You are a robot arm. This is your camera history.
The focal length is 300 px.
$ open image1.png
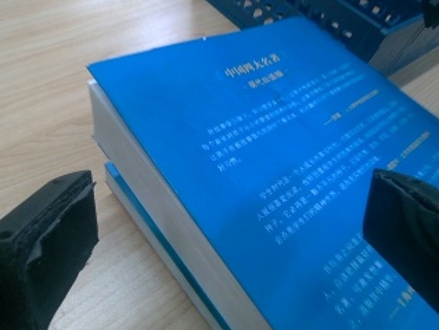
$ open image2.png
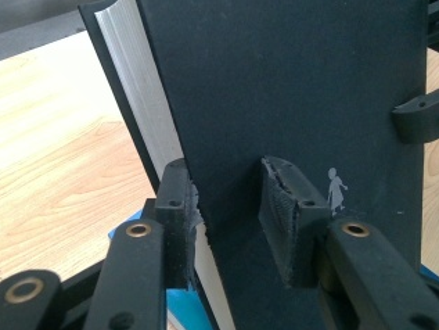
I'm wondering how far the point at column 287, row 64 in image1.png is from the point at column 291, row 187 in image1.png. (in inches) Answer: Somewhere around 3.3 inches.
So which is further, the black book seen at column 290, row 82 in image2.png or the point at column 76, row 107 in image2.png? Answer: The point at column 76, row 107 in image2.png.
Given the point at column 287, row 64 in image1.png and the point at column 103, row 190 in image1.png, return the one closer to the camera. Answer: The point at column 287, row 64 in image1.png.
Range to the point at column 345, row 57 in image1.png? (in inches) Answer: It's 7.8 inches away.
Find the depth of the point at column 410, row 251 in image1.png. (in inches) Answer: 3.1 inches.
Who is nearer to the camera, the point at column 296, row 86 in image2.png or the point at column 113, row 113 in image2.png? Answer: The point at column 296, row 86 in image2.png is closest.
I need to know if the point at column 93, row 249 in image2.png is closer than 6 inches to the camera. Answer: No
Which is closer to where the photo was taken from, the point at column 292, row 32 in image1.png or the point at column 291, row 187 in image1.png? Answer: The point at column 291, row 187 in image1.png, I think.
